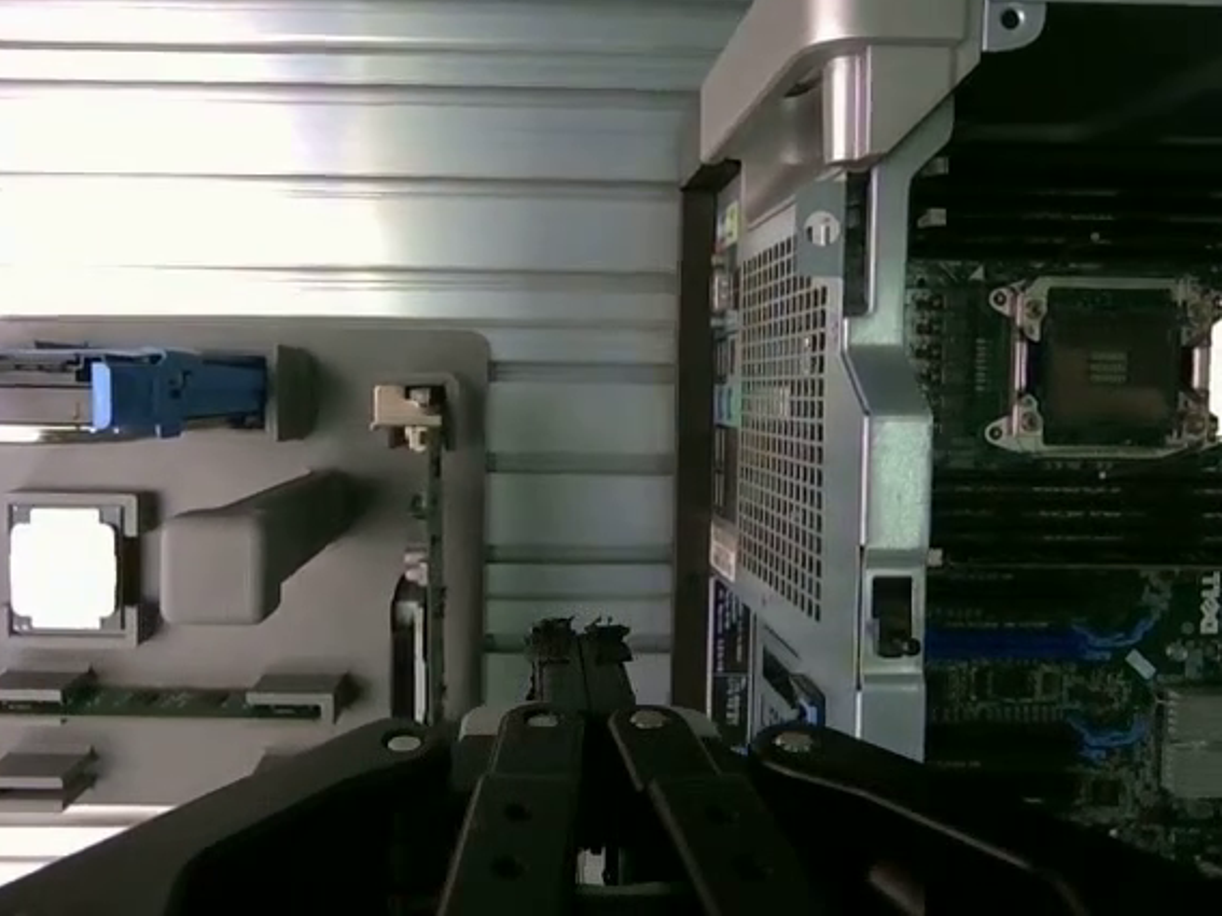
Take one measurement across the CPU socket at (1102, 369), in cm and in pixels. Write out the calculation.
True span ≈ 7.6 cm
Endpoints: (1100, 459), (1106, 278)
Span in pixels = sqrt((1106 - 1100)^2 + (459 - 278)^2) = 181 px
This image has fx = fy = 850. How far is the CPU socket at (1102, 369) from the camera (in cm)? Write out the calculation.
Distance = focal length * true span / span in pixels = 850 * 7.6 / 181 = 35.7 cm
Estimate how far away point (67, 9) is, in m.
0.361
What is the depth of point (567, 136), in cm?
36.1
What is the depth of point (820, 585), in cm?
22.9
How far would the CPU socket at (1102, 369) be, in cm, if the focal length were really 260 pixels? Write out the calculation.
Distance = focal length * true span / span in pixels = 260 * 7.6 / 181 = 10.9 cm
